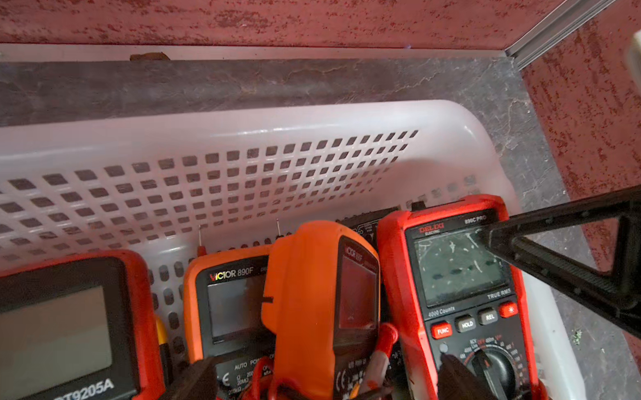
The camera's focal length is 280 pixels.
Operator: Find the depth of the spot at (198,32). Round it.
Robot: ~27 centimeters.
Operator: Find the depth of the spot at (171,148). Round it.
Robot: ~13 centimeters.
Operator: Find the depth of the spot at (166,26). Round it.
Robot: ~25 centimeters.
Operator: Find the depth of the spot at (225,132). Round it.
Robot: ~14 centimeters.
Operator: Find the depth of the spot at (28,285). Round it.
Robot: ~12 centimeters.
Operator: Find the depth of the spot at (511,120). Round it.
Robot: ~40 centimeters.
